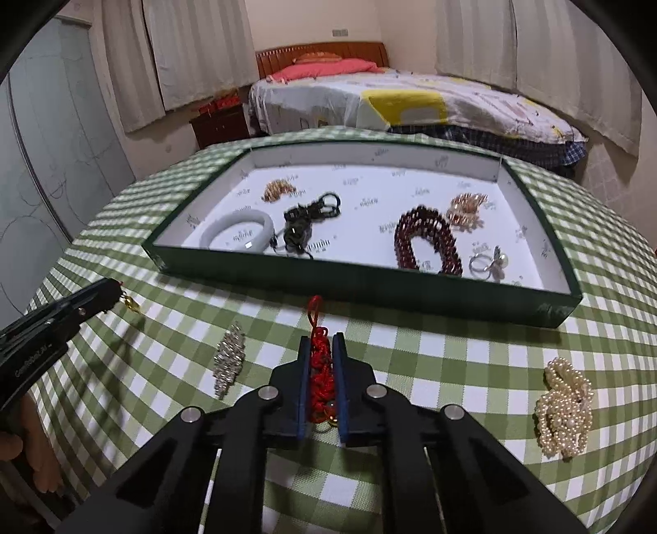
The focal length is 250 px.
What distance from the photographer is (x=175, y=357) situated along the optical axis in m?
0.143

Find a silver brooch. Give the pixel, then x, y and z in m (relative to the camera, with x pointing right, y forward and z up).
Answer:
(228,363), at (-0.052, 0.131, -0.046)

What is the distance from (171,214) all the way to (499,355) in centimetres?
28.6

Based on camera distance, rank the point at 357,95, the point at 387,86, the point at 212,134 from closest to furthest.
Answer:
the point at 357,95 < the point at 387,86 < the point at 212,134

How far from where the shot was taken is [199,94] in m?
1.603

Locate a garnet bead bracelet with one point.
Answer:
(426,242)

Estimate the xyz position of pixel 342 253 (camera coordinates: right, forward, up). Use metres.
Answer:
(0.017, 0.183, 0.021)

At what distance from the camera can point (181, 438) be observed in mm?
51

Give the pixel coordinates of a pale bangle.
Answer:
(238, 234)

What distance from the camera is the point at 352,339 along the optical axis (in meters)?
0.138

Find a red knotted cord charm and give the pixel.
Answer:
(318, 369)

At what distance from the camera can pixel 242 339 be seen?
14.5 cm

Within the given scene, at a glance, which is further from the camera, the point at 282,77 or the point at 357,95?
the point at 282,77

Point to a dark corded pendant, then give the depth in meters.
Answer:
(305, 222), 0.198 meters

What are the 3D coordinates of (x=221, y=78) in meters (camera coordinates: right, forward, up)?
(-0.891, 1.582, 1.832)

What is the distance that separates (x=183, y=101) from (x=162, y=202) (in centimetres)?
216.5

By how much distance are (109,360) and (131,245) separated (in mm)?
172

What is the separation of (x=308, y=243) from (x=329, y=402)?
125 millimetres

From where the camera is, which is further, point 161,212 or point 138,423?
point 161,212

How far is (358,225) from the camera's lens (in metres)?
0.202

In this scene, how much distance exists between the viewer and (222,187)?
27.0 cm

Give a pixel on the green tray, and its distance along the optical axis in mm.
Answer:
(370, 283), 131 mm

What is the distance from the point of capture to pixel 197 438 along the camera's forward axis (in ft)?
0.175
